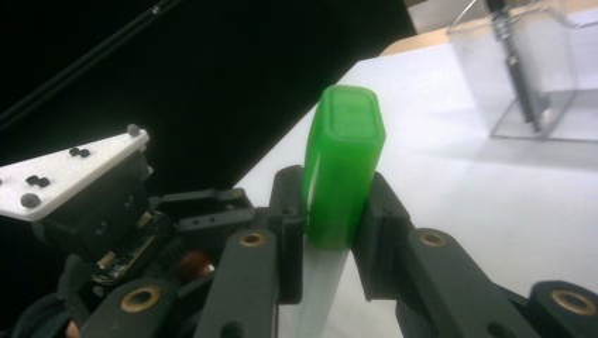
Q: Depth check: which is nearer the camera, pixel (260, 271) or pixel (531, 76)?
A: pixel (260, 271)
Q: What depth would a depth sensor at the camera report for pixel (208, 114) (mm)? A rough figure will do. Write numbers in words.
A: one thousand one hundred ninety-five millimetres
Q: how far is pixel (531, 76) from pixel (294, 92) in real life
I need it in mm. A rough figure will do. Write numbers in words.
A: one thousand one hundred sixty-four millimetres
